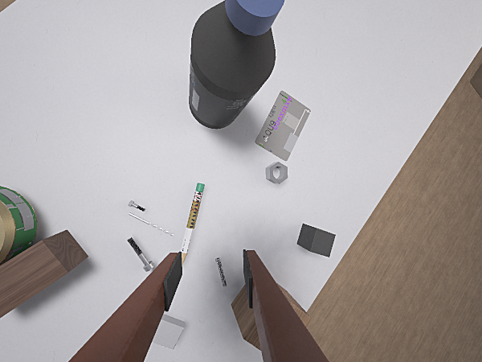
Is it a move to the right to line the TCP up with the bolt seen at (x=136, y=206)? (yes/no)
No.
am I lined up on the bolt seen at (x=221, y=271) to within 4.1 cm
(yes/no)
No.
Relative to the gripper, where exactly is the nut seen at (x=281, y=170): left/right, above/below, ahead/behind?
Right by 8.5 cm, up by 5.5 cm, forward by 13.6 cm.
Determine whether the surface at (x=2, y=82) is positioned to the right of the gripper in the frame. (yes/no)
No.
